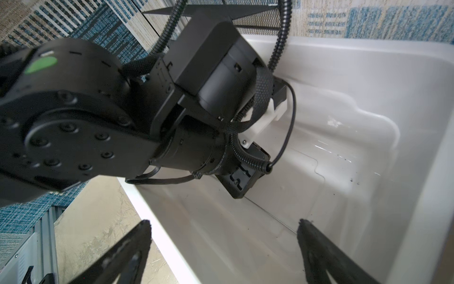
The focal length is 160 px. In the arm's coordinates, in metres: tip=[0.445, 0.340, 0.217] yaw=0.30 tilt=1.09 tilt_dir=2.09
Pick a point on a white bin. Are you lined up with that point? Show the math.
White bin: at (361, 175)
Spot straight below the gripper: (271, 242)
Offset right in the image ≈ 0.145 m
Offset up in the image ≈ 0.077 m
Image right, in the arm's axes = (cos(yaw), sin(yaw)) = (cos(0.30), sin(0.30)) = (0.955, 0.296)
Image up, in the arm's axes = (-sin(yaw), cos(yaw)) = (-0.296, 0.955)
Move = offset right × image right + offset up × image up = 0.145 × (0.955, 0.296) + 0.077 × (-0.296, 0.955) = (0.116, 0.116) m
Goal = tip + move = (0.445, 0.340) + (0.116, 0.116) = (0.561, 0.456) m
Distance to move = √(0.116² + 0.116²) = 0.164 m
Lined up (within 0.02 m)? 0.164 ≥ 0.02, so no
